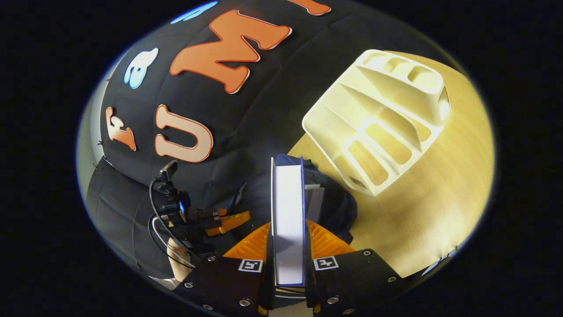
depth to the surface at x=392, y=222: 24.4 centimetres
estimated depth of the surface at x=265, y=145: 62.5 centimetres
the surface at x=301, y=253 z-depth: 10.1 centimetres
